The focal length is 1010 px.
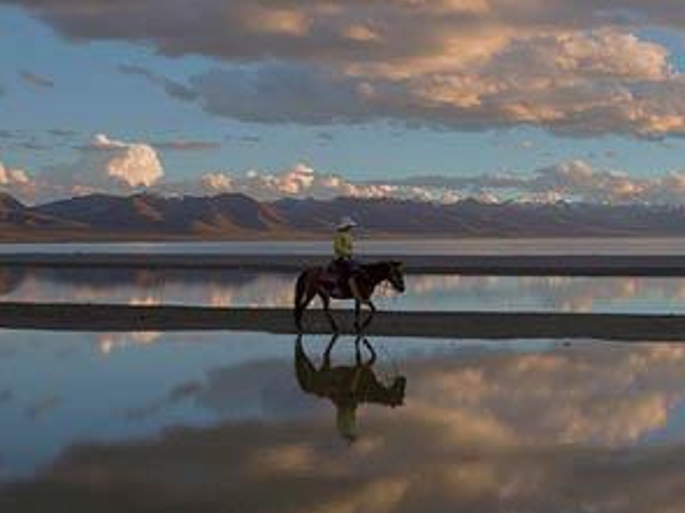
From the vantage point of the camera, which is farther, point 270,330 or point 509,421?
point 270,330

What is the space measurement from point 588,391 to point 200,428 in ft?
24.0

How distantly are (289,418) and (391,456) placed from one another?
3549 mm

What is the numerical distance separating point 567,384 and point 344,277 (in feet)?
38.6

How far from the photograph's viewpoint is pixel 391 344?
92.8 feet

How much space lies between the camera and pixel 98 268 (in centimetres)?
8181

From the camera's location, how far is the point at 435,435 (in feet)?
50.5

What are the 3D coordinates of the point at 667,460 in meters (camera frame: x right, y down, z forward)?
(4.34, 2.75, 13.01)

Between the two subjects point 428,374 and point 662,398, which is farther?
point 428,374

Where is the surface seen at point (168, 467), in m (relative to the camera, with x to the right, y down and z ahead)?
(-2.23, 2.79, 13.79)

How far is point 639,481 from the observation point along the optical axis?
11.9 metres

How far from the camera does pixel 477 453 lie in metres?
13.9

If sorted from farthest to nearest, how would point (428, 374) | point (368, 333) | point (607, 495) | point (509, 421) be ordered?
point (368, 333) → point (428, 374) → point (509, 421) → point (607, 495)

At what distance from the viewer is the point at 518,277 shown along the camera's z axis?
6295cm

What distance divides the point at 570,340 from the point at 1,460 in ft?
56.8

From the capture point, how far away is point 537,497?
1153 centimetres

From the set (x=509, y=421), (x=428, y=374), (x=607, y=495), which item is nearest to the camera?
(x=607, y=495)

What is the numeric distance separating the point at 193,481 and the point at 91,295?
121ft

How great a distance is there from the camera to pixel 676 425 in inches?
605

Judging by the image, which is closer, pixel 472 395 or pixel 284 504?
pixel 284 504

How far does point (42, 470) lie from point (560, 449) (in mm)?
6911

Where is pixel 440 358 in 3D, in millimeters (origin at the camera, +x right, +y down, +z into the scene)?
(2412, 2525, 24734)

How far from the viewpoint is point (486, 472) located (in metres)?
12.8
